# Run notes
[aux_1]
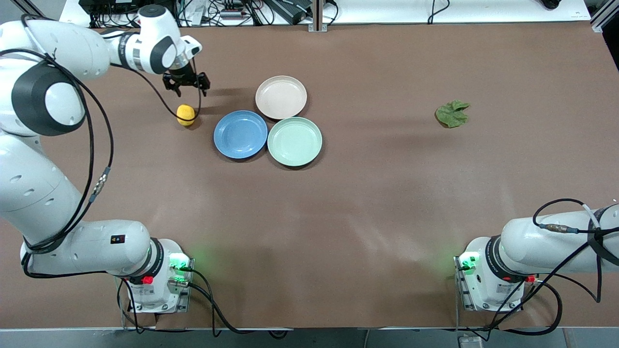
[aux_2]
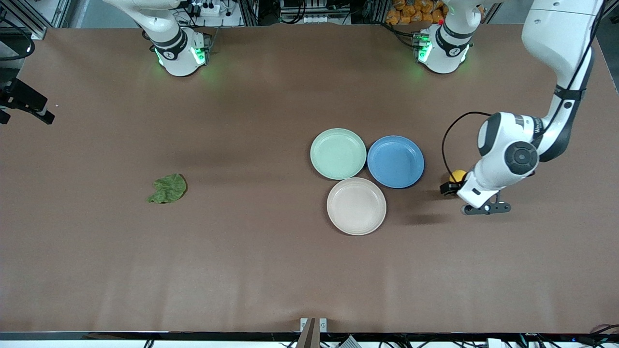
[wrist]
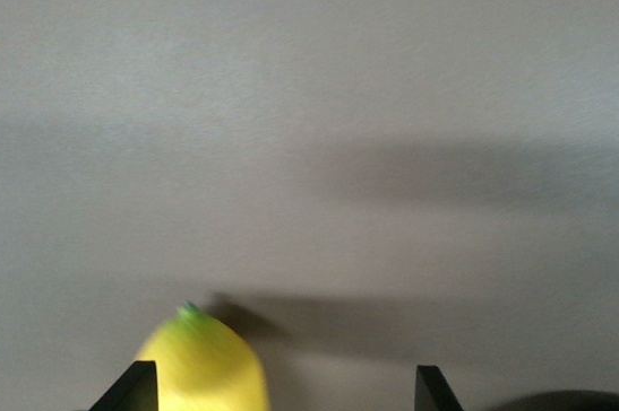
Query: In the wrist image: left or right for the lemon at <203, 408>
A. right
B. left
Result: B
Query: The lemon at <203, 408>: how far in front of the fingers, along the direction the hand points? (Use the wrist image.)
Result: 2.0 cm.
